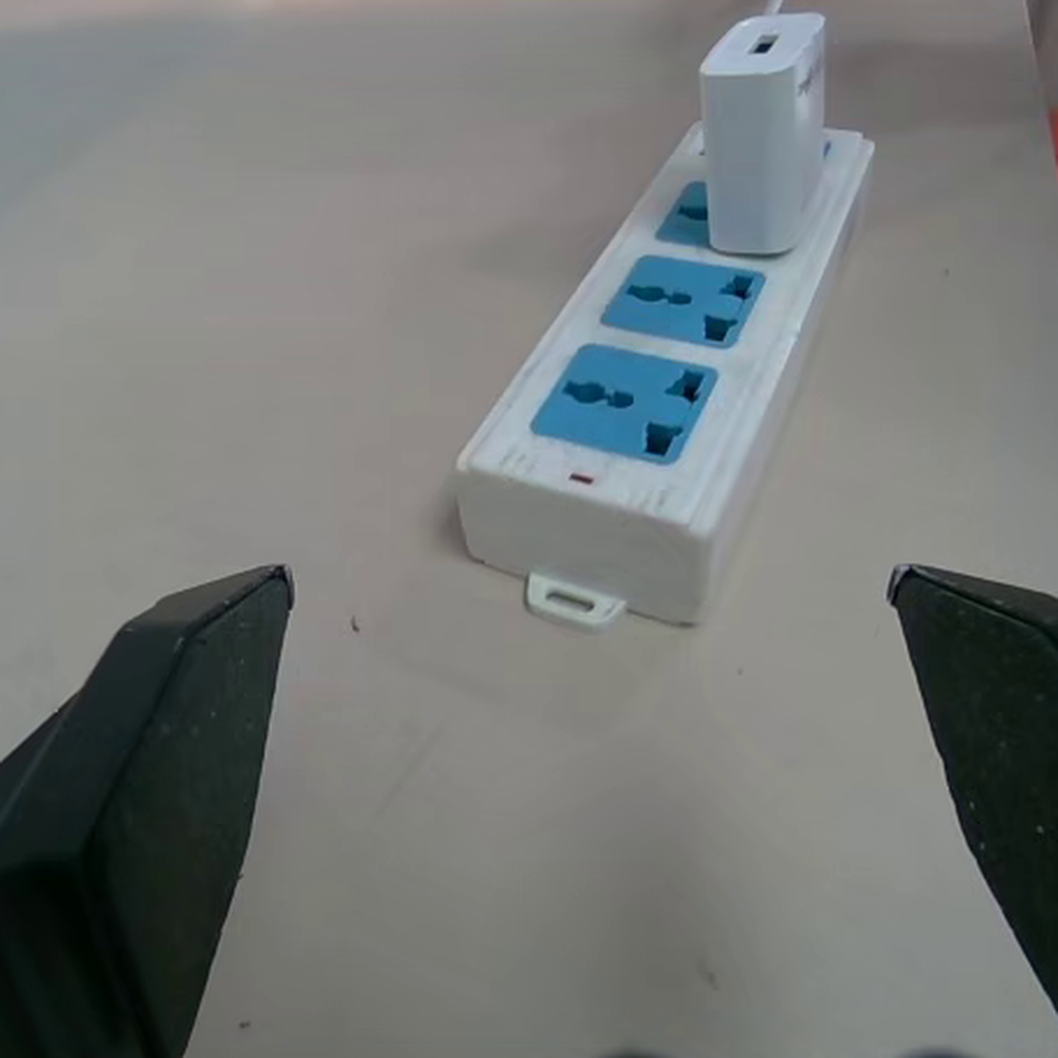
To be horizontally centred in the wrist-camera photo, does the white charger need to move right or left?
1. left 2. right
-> 1
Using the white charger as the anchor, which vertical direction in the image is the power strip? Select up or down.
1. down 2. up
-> 1
